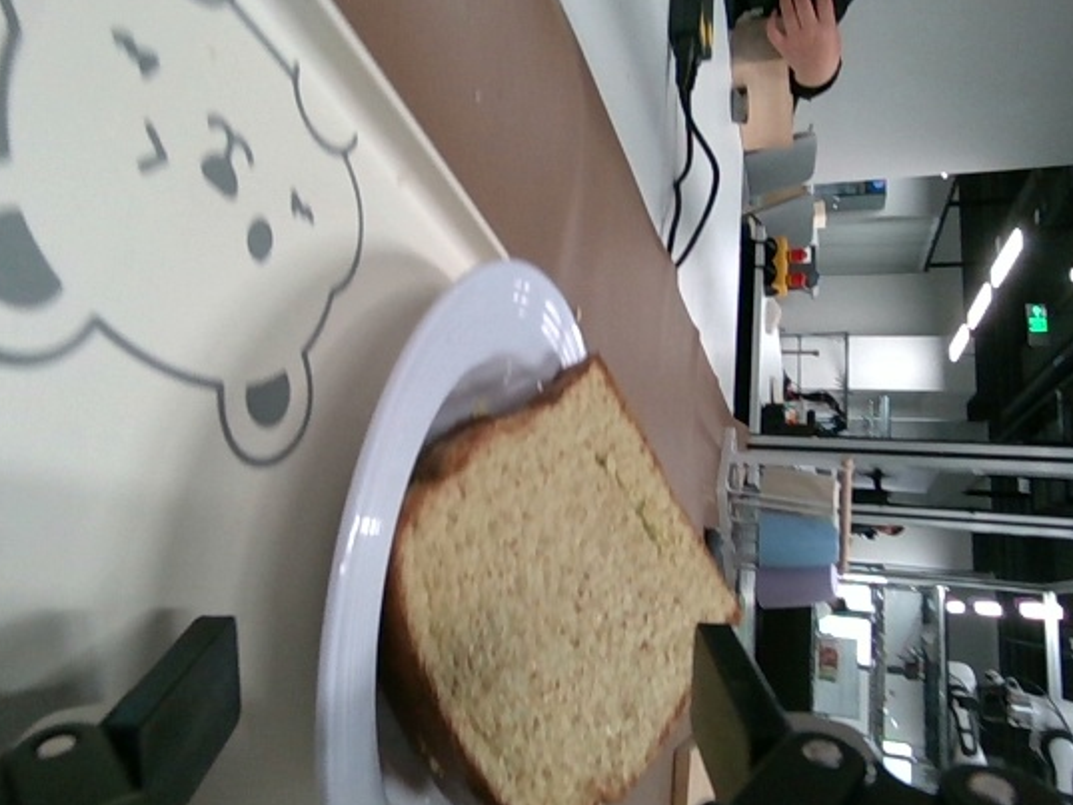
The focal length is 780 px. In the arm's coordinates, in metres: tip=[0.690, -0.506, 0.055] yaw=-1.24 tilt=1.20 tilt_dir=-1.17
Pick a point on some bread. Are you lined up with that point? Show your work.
Bread: at (552, 626)
Spot straight below the gripper: (368, 650)
Offset right in the picture ~ 0.061 m
Offset up in the picture ~ -0.013 m (measured in the arm's xy plane; from this camera angle, the point appears above the landing spot)
Picture right, in the arm's axes = (cos(yaw), sin(yaw)) = (cos(-1.24), sin(-1.24)) = (0.325, -0.946)
Picture up, in the arm's axes = (-sin(yaw), cos(yaw)) = (0.946, 0.325)
Move = offset right * picture right + offset up * picture up = 0.061 * (0.325, -0.946) + (-0.013) * (0.946, 0.325) = (0.008, -0.062) m
Target = tip + move = (0.690, -0.506) + (0.008, -0.062) = (0.698, -0.568) m
Distance to move = sqrt(0.008**2 + (-0.062)**2) = 0.063 m
Lined up (within 0.02 m)? 0.063 >= 0.02, so no
